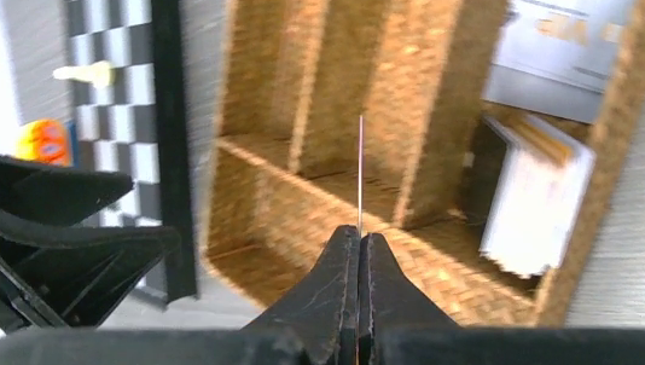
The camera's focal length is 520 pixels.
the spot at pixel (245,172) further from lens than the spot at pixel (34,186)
Yes.
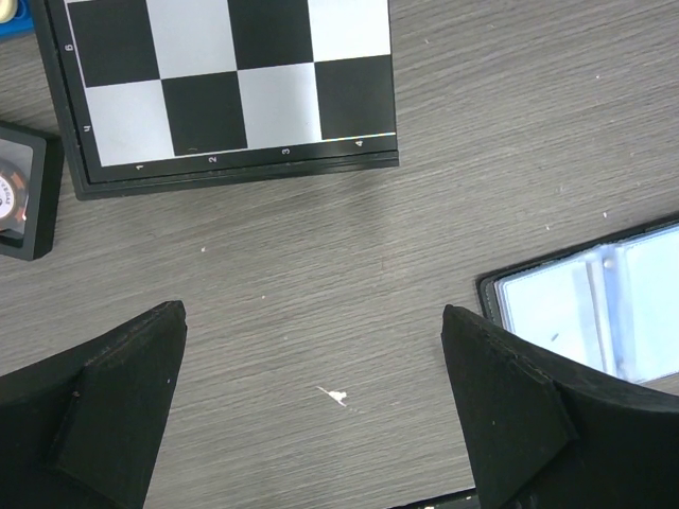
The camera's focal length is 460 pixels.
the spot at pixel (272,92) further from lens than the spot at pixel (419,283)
No.
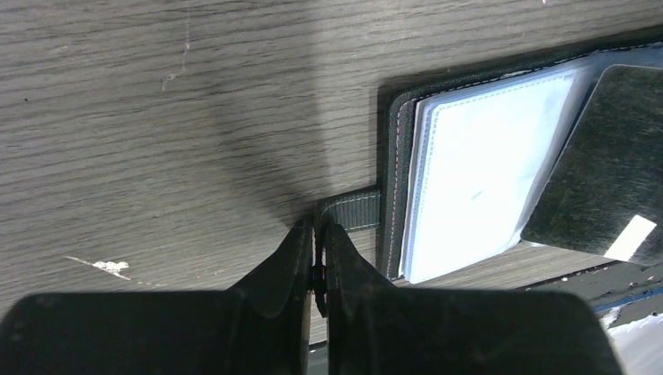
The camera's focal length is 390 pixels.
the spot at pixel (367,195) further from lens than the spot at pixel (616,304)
No.
